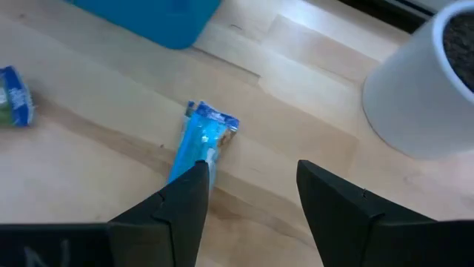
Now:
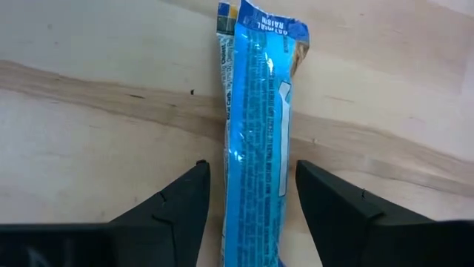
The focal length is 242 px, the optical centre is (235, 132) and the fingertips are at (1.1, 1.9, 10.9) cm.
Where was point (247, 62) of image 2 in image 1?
[192, 132]
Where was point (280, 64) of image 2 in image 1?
[211, 137]
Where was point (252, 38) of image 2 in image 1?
[200, 121]
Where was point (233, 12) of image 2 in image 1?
[195, 106]
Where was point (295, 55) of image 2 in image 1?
[223, 135]
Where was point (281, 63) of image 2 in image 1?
[212, 137]
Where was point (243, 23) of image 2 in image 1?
[198, 112]
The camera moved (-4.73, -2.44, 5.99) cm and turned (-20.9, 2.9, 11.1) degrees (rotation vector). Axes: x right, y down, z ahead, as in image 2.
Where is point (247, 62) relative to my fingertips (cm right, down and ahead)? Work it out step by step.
Same point in image 1: (192, 132)
Lens distortion: small
With the camera's turn undone = (192, 132) rotated by (20.9, -2.9, -11.1) degrees = (168, 50)
Shift in x = 168 − 247 = -79 px
Pixels from centre = 168 − 235 = -67 px
Depth = (focal length × move right − pixels from centre × move ahead) ÷ shift = (242 × (-4.73) − (-67) × 5.99) ÷ (-79) = (-1144.66 − (-401.33)) ÷ (-79) = -743.33 ÷ (-79) = 9.4 cm
Right of the camera = (x − centre x) × depth ÷ focal length = (247 − 235) × 9.4 ÷ 242 = 0.5 cm
Down from the camera = (y − centre y) × depth ÷ focal length = (62 − 132) × 9.4 ÷ 242 = -2.7 cm
From the fingertips = (right, down, depth) − fingertips = (0.5, -2.7, 9.4) − (1.1, 1.9, 10.9) = (-0.6, -4.6, -1.5) cm
If I closed now, would that point be between the fingertips? no
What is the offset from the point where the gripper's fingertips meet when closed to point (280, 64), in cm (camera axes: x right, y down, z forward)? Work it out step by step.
Same point in image 1: (211, 137)
Lens distortion: small
With the camera's turn undone = (211, 137) rotated by (20.9, -2.9, -11.1) degrees = (189, 52)
Shift in x = 189 − 280 = -91 px
Pixels from centre = 189 − 235 = -46 px
Depth = (focal length × move right − pixels from centre × move ahead) ÷ shift = (242 × (-4.73) − (-46) × 5.99) ÷ (-91) = (-1144.66 − (-275.54)) ÷ (-91) = -869.12 ÷ (-91) = 9.6 cm
Right of the camera = (x − centre x) × depth ÷ focal length = (280 − 235) × 9.6 ÷ 242 = 1.8 cm
Down from the camera = (y − centre y) × depth ÷ focal length = (64 − 132) × 9.6 ÷ 242 = -2.7 cm
From the fingertips = (right, down, depth) − fingertips = (1.8, -2.7, 9.6) − (1.1, 1.9, 10.9) = (0.7, -4.6, -1.3) cm
If I closed now, would that point be between the fingertips? no
